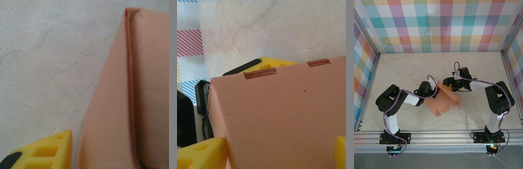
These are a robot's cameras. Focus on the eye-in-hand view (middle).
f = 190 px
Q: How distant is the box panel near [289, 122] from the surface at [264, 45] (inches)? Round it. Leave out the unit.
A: 7
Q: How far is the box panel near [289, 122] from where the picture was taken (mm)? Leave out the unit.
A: 102
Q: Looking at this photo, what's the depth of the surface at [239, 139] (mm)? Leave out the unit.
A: 93
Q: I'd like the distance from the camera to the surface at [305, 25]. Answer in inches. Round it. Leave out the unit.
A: 7
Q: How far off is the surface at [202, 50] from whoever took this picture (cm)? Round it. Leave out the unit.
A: 62
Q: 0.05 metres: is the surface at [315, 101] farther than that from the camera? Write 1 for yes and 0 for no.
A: 1
